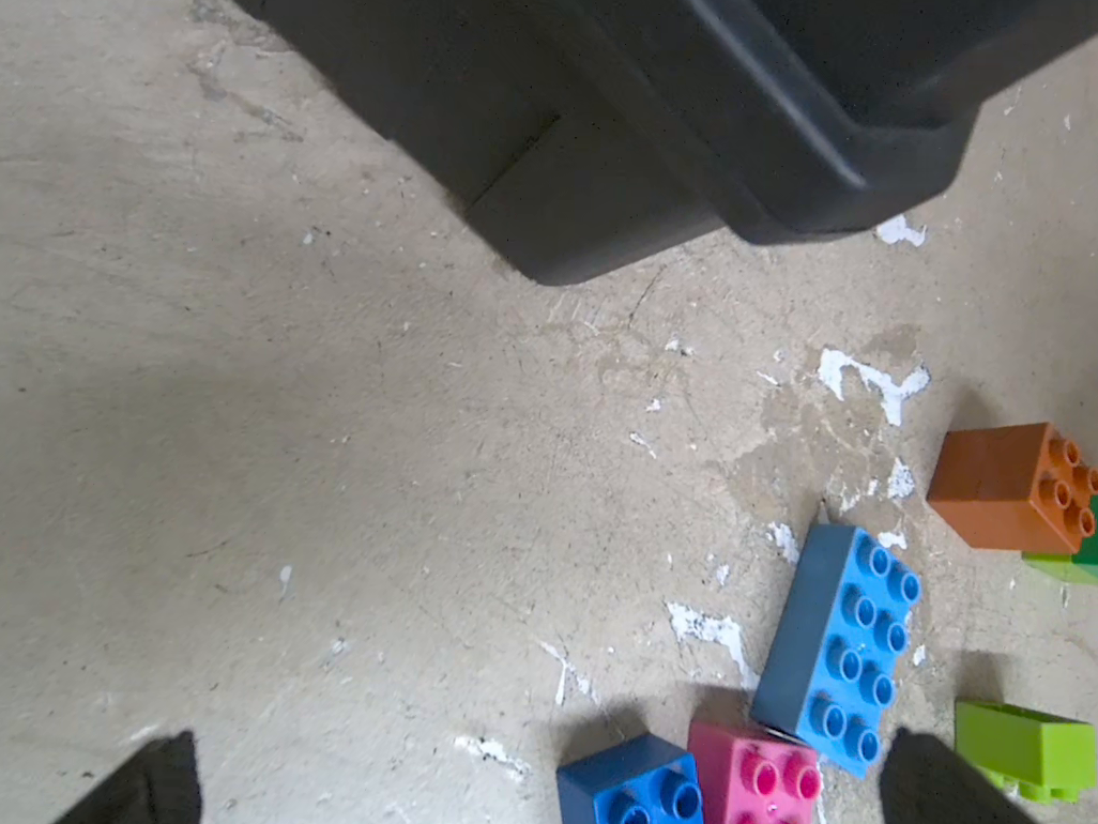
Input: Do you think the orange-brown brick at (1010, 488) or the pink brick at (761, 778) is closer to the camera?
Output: pink brick
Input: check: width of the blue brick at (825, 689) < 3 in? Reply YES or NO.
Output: YES
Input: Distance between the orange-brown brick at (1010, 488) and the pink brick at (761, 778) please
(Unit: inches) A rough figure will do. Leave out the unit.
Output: 5
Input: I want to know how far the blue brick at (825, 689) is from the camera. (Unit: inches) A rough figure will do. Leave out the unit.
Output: 8
